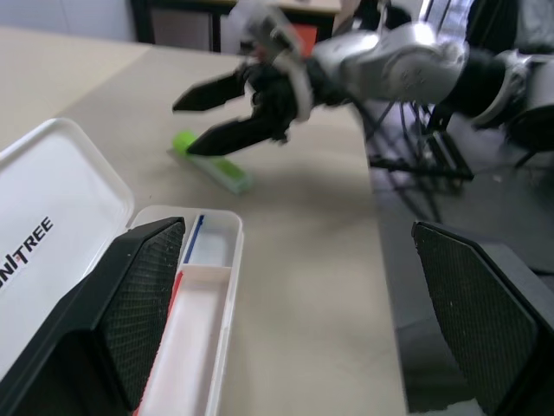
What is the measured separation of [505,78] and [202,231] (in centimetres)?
28.4

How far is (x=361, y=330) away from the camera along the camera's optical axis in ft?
0.73

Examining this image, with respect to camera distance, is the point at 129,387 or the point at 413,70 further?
the point at 413,70

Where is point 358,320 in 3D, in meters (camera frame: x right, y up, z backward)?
(0.055, -0.074, -0.227)

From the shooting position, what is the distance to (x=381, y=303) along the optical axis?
9.45 inches

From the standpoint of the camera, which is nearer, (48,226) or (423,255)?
(423,255)

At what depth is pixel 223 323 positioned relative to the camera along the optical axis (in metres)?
0.21

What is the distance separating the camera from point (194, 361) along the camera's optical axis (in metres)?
0.19

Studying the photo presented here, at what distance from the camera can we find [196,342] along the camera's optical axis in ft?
0.66

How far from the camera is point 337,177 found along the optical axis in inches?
14.06

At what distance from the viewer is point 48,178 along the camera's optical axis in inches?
7.96

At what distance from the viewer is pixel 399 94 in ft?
0.98

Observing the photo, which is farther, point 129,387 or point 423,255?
point 423,255

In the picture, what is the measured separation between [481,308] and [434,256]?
2.3cm

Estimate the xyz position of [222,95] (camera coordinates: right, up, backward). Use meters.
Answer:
(-0.051, 0.105, -0.314)

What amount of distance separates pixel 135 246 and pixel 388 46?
0.928ft

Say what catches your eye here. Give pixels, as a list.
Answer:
- lime-green marker (212,161)

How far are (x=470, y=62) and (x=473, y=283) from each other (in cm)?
27.8
